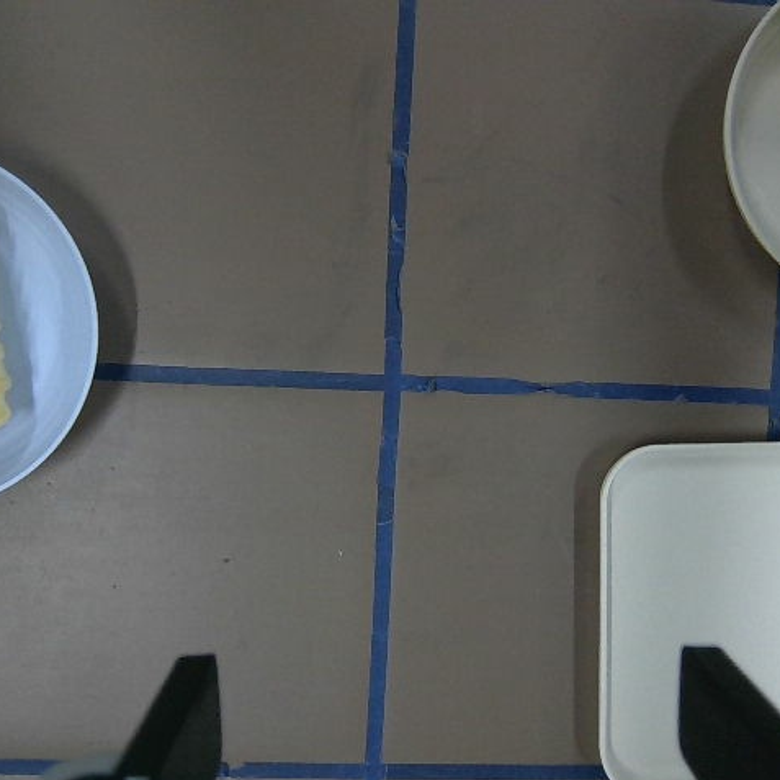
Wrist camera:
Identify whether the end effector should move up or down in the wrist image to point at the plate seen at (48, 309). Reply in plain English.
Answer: That's a move up.
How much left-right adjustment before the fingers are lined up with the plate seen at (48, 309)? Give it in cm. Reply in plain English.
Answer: My estimate is 20.9cm to the left.
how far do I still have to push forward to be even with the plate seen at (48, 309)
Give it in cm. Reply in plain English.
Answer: Estimated 28.2cm.
